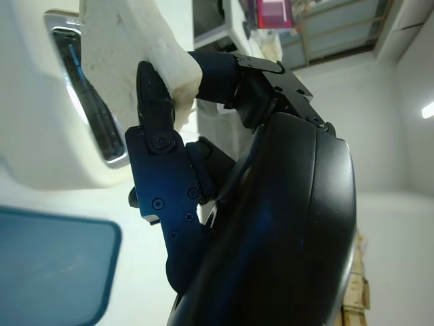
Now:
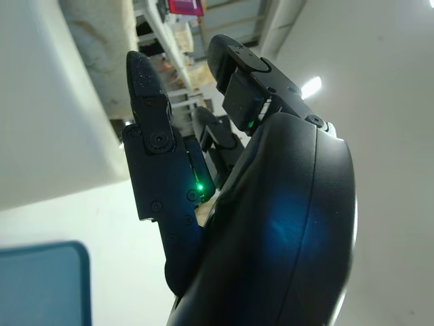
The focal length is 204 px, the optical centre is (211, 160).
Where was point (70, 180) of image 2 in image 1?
[76, 180]
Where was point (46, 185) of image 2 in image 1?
[67, 180]
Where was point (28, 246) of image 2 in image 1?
[76, 217]
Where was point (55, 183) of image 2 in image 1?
[70, 179]
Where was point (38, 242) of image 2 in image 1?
[85, 216]
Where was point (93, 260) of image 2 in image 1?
[124, 240]
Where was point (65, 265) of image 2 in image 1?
[101, 237]
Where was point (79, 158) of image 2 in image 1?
[76, 167]
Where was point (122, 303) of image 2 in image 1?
[143, 283]
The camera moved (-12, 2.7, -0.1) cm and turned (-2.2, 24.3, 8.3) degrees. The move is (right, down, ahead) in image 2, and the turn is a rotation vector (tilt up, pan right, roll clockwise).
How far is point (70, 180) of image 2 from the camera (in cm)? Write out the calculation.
Same point in image 1: (76, 180)
Lens distortion: small
Without the rotation = (76, 180) rotated by (2.2, -24.3, -8.3) degrees = (-103, 219)
Disparity in x = -103 − 70 = -173 px
Pixels from centre = -103 − 211 = -314 px
Depth = (focal length × move right − pixels from centre × move ahead) ÷ disparity = (204 × (-12) − (-314) × (-0.1)) ÷ (-173) = (-2448 − 31.4) ÷ (-173) = -2479.4 ÷ (-173) = 14.3 cm
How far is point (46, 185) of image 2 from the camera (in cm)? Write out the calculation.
Same point in image 1: (67, 180)
Lens distortion: small
Without the rotation = (67, 180) rotated by (2.2, -24.3, -8.3) degrees = (-124, 223)
Disparity in x = -124 − 46 = -170 px
Pixels from centre = -124 − 211 = -335 px
Depth = (focal length × move right − pixels from centre × move ahead) ÷ disparity = (204 × (-12) − (-335) × (-0.1)) ÷ (-170) = (-2448 − 33.5) ÷ (-170) = -2481.5 ÷ (-170) = 14.6 cm
